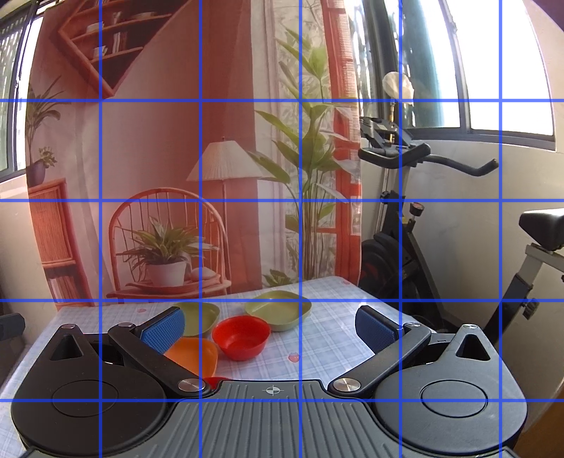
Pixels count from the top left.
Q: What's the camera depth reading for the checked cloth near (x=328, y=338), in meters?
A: 0.542
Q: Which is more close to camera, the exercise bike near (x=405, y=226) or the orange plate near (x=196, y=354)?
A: orange plate
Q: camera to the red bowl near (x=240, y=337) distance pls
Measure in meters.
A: 0.543
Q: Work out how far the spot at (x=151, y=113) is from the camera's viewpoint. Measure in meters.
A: 0.687
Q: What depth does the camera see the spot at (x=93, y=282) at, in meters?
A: 0.797
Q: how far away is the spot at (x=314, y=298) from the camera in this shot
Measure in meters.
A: 0.714
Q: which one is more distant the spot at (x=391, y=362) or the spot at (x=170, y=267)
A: spot at (x=170, y=267)
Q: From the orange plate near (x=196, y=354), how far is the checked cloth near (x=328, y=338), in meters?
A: 0.283
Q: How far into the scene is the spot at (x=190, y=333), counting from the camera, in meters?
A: 0.575
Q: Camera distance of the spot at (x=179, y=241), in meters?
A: 0.836
